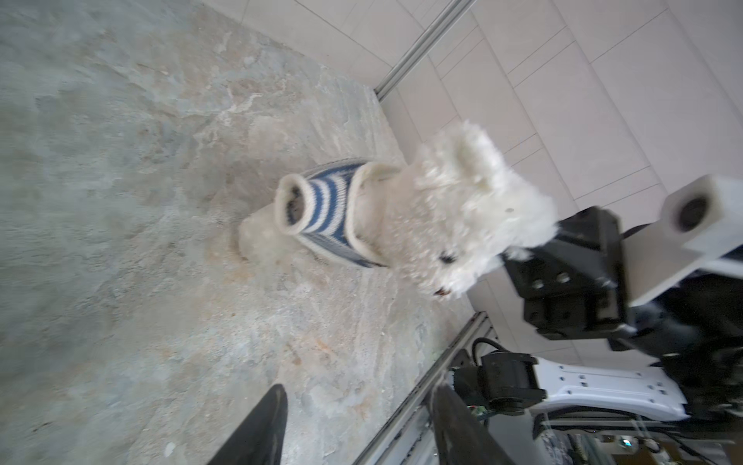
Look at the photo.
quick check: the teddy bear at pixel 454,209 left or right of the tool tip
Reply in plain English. From the hand's current position, the teddy bear at pixel 454,209 is to the right.
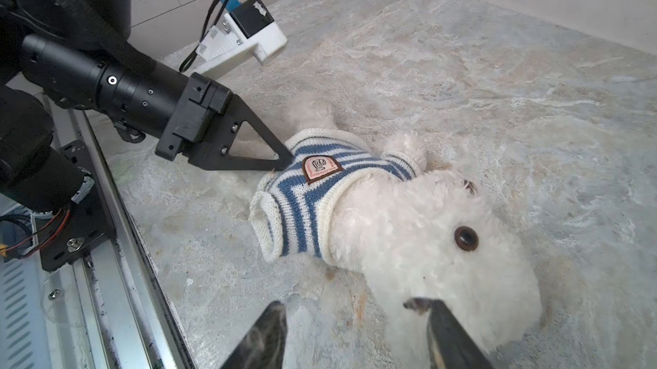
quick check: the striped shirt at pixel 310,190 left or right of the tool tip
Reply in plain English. From the hand's current position, the striped shirt at pixel 310,190 is to the left.
